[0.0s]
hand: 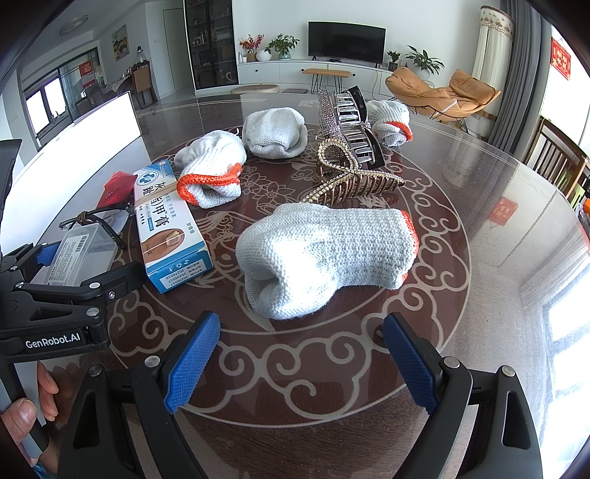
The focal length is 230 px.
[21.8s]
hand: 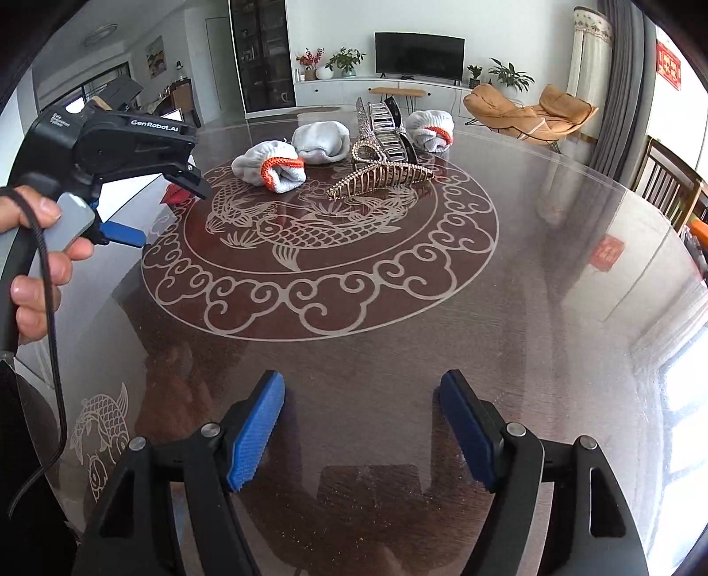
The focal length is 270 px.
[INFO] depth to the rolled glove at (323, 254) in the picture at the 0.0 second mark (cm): 9.4
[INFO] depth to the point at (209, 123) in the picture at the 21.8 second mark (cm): 304.4
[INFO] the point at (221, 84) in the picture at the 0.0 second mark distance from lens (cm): 226.6
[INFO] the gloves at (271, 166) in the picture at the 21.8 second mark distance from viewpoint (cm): 20.6
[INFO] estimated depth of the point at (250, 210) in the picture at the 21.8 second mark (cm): 22.6
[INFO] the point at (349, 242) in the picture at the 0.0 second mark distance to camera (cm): 9.6
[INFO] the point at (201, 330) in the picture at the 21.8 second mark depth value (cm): 14.7
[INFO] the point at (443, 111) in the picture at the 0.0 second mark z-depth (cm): 101.1
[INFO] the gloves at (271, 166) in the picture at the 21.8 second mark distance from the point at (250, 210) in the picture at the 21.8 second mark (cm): 4.5
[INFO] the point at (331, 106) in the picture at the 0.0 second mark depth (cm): 16.2
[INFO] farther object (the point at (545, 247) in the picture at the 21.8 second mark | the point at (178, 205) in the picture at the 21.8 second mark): point at (178, 205) in the picture at the 21.8 second mark
